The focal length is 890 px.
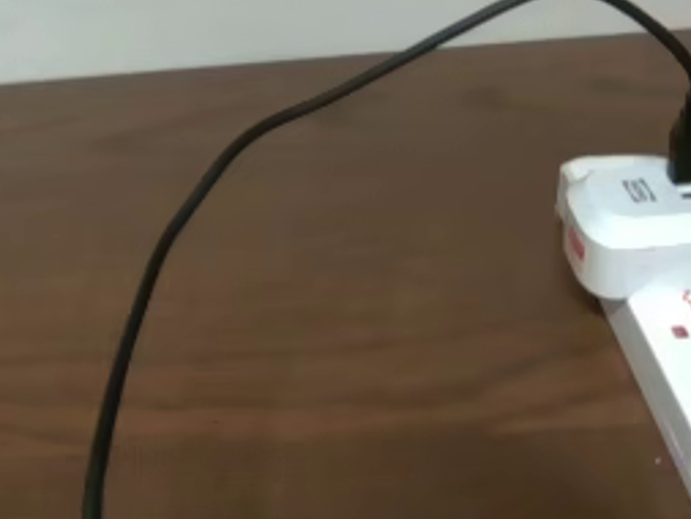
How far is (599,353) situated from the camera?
35.3 centimetres

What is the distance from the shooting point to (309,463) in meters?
0.319

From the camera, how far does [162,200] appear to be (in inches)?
18.55

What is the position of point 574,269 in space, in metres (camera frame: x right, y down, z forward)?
(0.091, 0.003, 0.360)

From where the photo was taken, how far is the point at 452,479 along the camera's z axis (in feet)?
1.016

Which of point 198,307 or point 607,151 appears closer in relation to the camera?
point 198,307

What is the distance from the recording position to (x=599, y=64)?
56.3cm

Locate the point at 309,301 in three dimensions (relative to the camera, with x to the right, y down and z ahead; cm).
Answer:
(-1.6, 1.8, 39.2)

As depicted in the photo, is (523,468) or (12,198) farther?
(12,198)

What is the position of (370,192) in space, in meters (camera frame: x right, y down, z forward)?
(0.012, -0.035, 0.462)

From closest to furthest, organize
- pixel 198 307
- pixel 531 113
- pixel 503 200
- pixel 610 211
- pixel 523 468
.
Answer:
pixel 523 468, pixel 610 211, pixel 198 307, pixel 503 200, pixel 531 113

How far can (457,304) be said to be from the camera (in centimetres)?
38.2

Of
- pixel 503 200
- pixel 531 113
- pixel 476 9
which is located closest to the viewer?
pixel 503 200

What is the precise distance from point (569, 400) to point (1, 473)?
0.210 metres

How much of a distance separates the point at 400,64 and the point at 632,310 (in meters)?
0.295

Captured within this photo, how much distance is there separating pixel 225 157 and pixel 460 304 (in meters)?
0.184

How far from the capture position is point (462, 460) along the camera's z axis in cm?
31.6

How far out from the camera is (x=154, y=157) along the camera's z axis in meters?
0.513

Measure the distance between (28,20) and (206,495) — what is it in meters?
0.407

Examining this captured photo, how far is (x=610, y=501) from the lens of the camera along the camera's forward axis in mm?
298

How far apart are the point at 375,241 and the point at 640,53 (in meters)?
0.262

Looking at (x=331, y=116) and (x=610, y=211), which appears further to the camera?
(x=331, y=116)

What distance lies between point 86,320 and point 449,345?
6.30 inches
